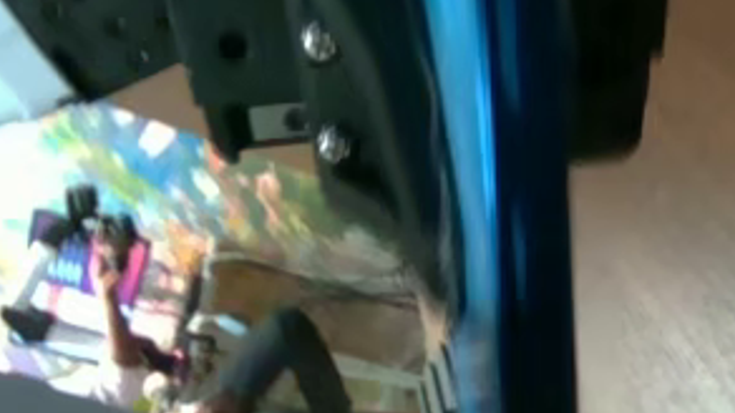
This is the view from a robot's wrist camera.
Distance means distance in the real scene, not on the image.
From the spot at (x=28, y=225), how far is the spot at (x=383, y=295)?
1.10 m.

How far is the spot at (x=46, y=232) from where the picture was taken?
2.52 m.

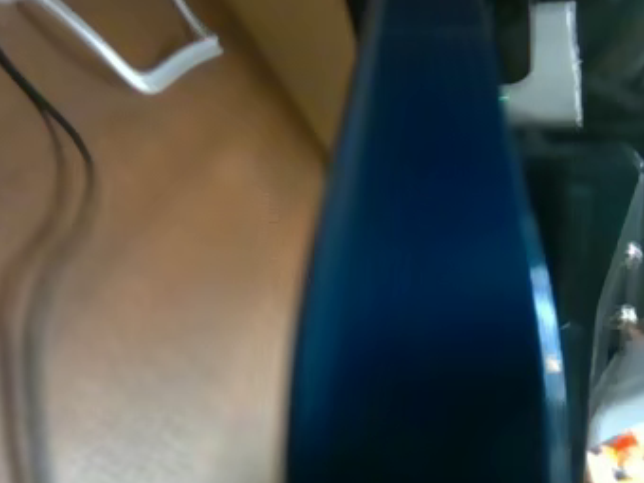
From the spot at (x=135, y=224), how far is the spot at (x=283, y=307)?
0.16 m.

How far is the spot at (x=283, y=307) from where the picture was taken?
0.56 m.

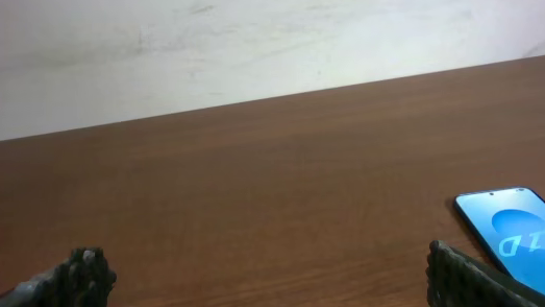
From the spot at (x=410, y=135), how far is the pale wall at (x=251, y=19)?
0.31 m.

How far is the spot at (x=386, y=154) from where the picture was taken?
0.43 m.

